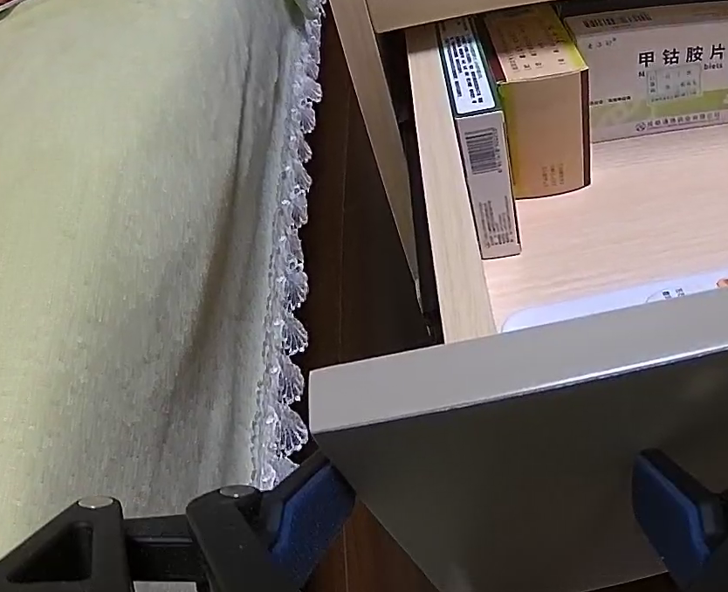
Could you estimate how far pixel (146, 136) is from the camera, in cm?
About 41.2 cm
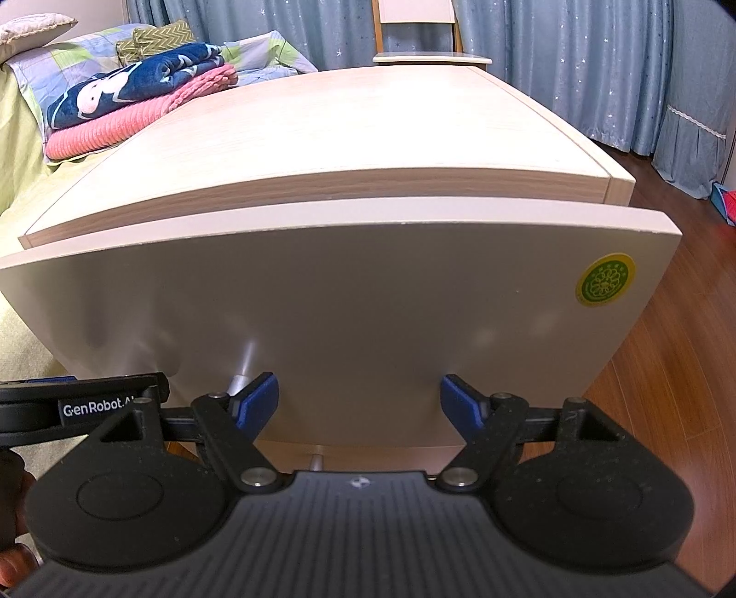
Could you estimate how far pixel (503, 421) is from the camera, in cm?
About 7.6 cm
